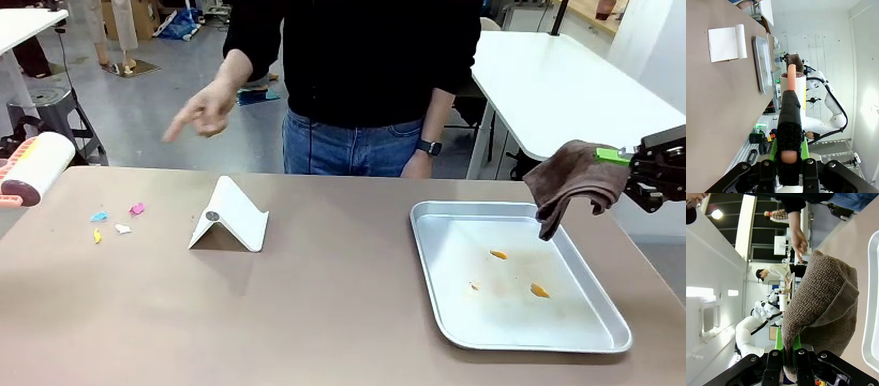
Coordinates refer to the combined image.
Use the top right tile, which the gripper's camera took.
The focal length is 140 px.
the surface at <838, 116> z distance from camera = 109.6 cm
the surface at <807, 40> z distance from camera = 385.6 cm
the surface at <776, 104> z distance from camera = 239.4 cm
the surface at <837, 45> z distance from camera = 375.9 cm
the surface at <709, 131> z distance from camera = 35.3 cm
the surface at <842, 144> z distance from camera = 409.1 cm
